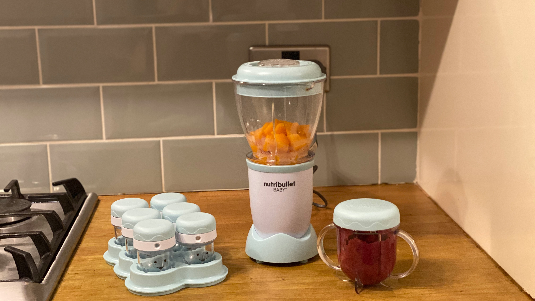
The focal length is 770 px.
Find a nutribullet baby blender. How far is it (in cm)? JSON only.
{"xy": [280, 154], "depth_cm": 117.4}
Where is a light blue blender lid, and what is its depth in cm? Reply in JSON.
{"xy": [279, 79], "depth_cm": 111.6}
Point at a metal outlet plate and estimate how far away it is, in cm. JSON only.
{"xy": [296, 53], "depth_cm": 148.1}
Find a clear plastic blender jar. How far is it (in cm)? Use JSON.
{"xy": [279, 108], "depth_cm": 121.3}
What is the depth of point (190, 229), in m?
1.113
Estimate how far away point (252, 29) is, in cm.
147.3
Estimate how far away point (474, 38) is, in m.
1.226
